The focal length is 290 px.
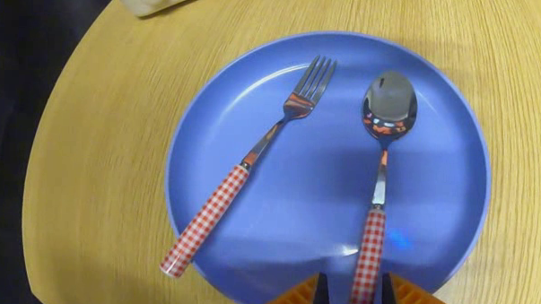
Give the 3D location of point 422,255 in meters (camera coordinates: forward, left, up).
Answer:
(0.143, -0.084, -0.069)

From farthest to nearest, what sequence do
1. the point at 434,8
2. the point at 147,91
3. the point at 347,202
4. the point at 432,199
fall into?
the point at 147,91
the point at 434,8
the point at 347,202
the point at 432,199

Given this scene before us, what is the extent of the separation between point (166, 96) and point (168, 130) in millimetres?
41

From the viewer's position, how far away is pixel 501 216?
0.144 meters

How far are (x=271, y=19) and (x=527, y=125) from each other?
24.9 centimetres

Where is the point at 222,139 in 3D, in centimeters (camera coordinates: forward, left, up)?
(21.3, 3.5, 1.0)

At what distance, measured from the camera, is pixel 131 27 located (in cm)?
33.4

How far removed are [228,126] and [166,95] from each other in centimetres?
9.2

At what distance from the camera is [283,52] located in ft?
0.680

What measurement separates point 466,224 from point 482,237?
0.032m

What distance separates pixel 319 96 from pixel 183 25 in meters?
0.203

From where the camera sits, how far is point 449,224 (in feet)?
0.466

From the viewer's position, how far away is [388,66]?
0.616 feet

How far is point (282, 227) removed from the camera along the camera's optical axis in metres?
0.184

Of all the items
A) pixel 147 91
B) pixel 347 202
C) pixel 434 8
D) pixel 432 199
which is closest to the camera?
pixel 432 199

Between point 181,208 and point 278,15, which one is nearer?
point 181,208

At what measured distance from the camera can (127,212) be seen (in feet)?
0.776

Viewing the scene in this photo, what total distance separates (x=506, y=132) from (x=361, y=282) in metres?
0.157

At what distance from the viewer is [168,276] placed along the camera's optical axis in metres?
0.208

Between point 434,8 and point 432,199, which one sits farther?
point 434,8

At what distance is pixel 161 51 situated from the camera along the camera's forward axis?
289mm

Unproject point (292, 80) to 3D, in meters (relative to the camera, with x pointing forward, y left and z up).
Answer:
(0.213, -0.014, 0.061)

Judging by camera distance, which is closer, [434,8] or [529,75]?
[529,75]
